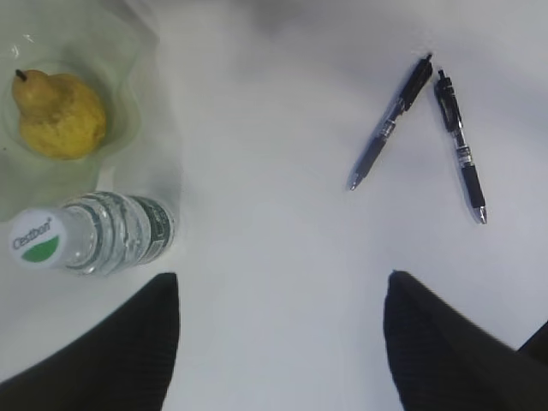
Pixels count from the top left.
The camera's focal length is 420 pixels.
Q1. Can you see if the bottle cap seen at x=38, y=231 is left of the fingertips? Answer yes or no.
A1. Yes.

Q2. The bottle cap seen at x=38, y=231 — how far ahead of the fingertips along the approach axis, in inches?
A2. 4 in.

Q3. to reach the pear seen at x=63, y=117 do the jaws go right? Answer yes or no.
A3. No.

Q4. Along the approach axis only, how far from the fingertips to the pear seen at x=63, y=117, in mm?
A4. 239 mm.

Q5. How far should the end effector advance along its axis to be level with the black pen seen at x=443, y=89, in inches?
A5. 12 in.

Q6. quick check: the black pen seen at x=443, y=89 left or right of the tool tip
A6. Right.

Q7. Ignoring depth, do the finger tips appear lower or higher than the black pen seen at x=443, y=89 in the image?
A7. Lower.

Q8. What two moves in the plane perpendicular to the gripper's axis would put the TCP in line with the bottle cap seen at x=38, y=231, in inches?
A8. Left 5 in; down 1 in.

